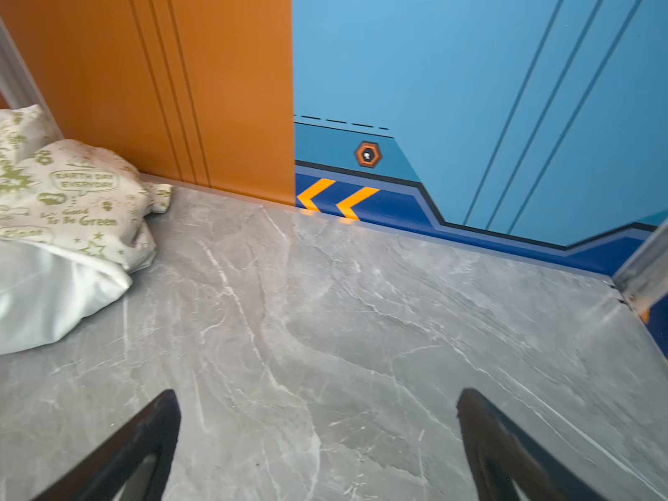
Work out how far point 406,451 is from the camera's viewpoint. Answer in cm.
27.9 centimetres.
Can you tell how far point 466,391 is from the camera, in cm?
9.5 centimetres.
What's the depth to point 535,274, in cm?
46.8 centimetres.
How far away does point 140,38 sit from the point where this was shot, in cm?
46.1 centimetres.
